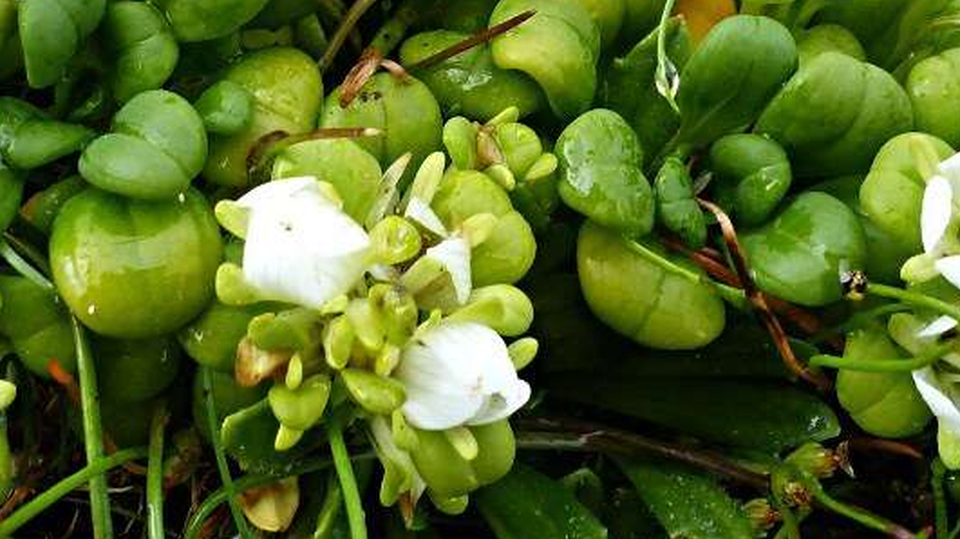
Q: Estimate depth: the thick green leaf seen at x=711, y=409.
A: Looks like 0.149 metres.
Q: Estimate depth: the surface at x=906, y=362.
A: Looks like 0.136 metres.
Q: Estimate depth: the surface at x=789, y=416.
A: Looks like 0.147 metres.
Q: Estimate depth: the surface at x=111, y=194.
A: Looks like 0.137 metres.
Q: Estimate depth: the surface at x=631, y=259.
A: Looks like 0.141 metres.
